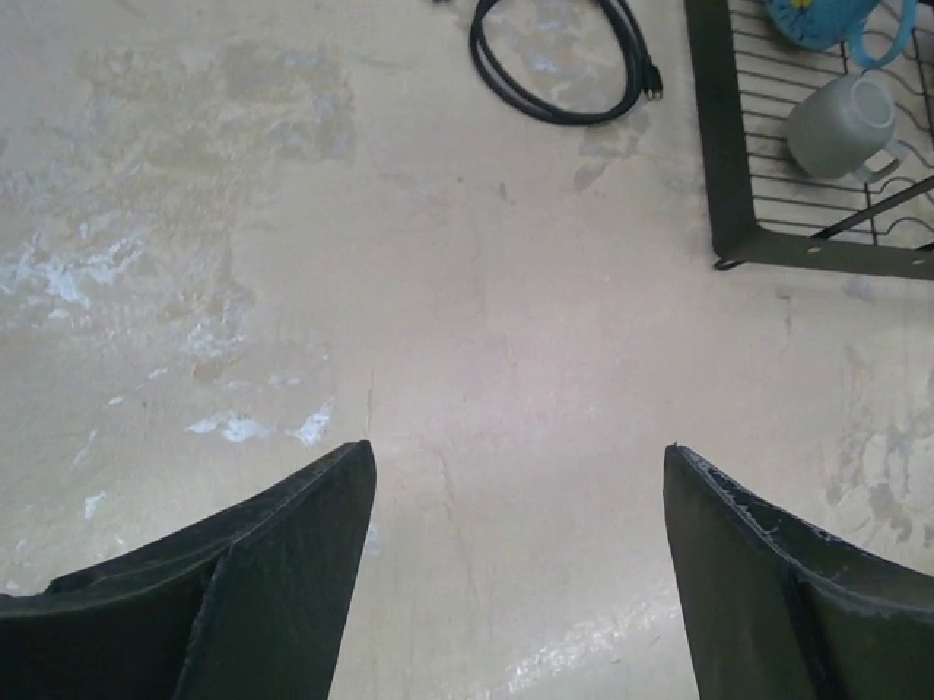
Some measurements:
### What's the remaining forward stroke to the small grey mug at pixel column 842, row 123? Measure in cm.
Roughly 33.9 centimetres ahead of the tips.

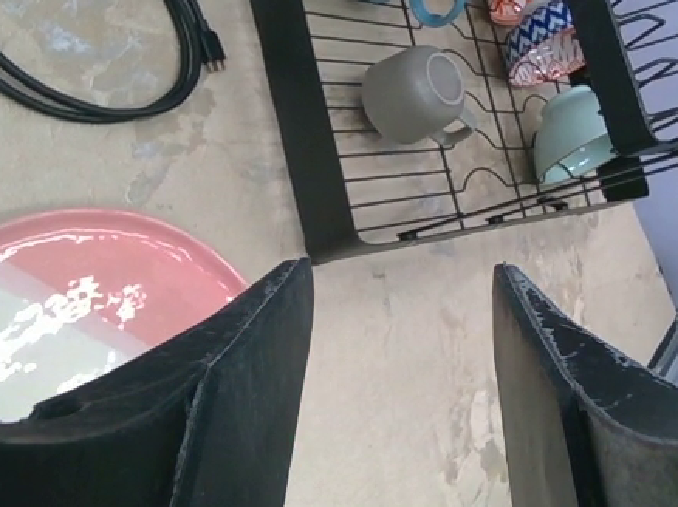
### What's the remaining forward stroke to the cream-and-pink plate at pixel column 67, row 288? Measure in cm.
Roughly 9.1 centimetres ahead of the tips.

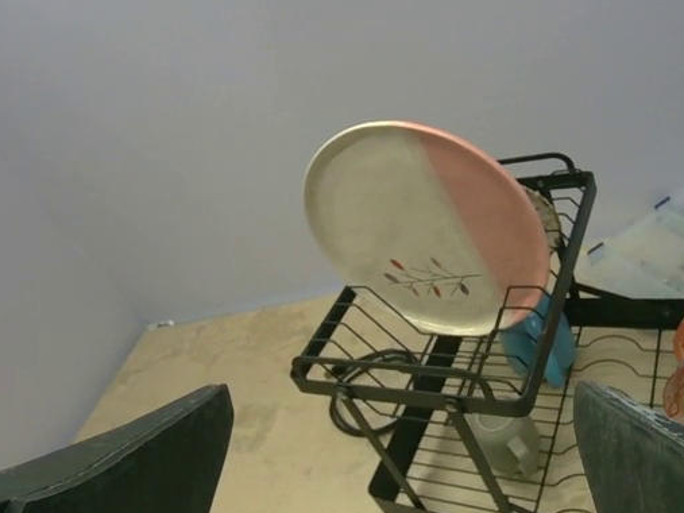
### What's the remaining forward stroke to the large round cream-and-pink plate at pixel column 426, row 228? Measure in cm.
Roughly 26.3 centimetres ahead of the tips.

